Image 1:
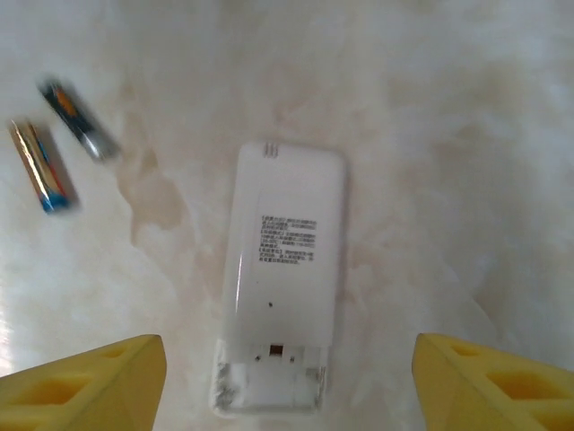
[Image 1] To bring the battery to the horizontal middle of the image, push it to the right.
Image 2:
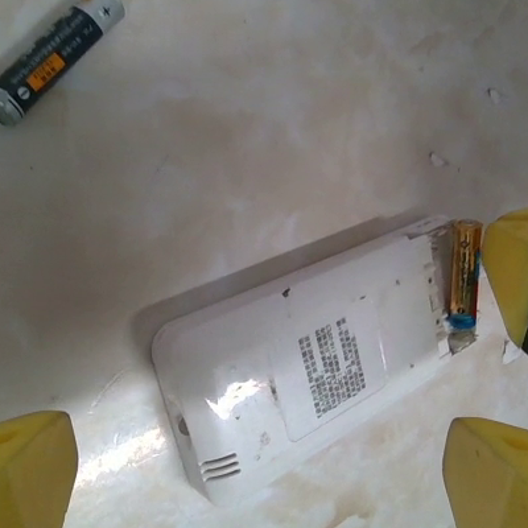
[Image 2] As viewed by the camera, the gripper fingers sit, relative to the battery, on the right.
